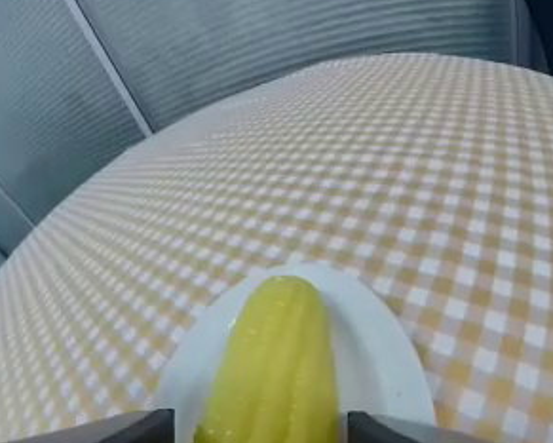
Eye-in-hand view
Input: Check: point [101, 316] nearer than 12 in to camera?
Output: yes
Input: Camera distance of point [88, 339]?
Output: 7.7 in
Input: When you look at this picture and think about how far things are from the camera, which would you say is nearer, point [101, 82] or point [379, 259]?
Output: point [379, 259]
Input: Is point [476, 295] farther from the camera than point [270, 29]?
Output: no
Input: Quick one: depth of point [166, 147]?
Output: 22.5 in
